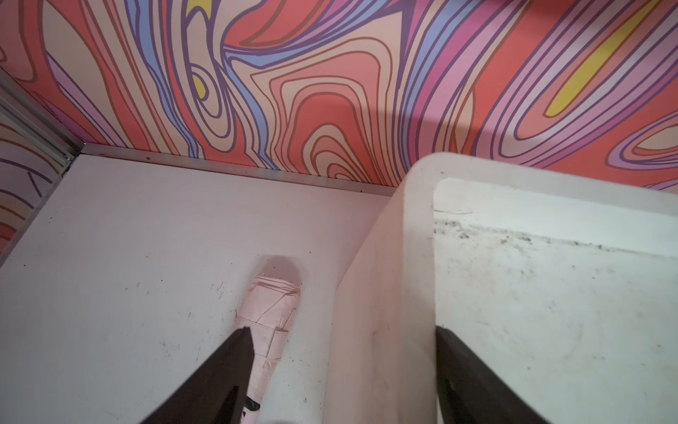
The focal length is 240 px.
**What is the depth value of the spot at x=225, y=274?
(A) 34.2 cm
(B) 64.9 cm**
(A)

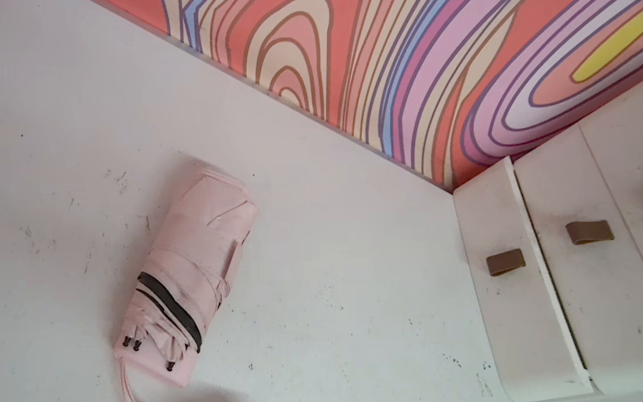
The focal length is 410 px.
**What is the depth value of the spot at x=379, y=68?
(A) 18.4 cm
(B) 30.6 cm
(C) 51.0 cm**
(C)

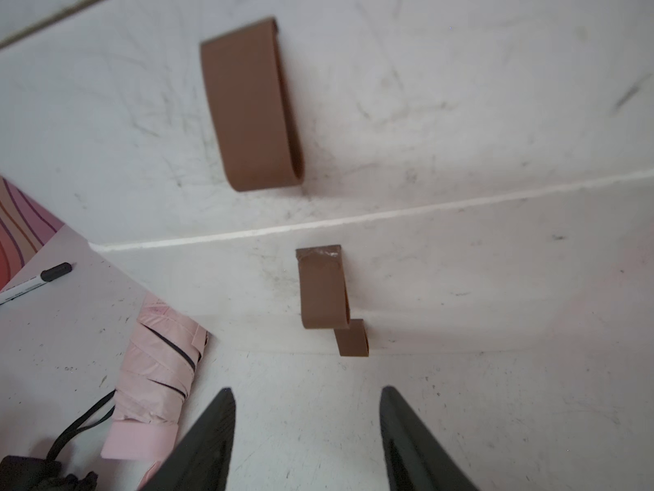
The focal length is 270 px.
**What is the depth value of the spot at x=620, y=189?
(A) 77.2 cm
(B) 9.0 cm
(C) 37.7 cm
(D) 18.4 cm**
(B)

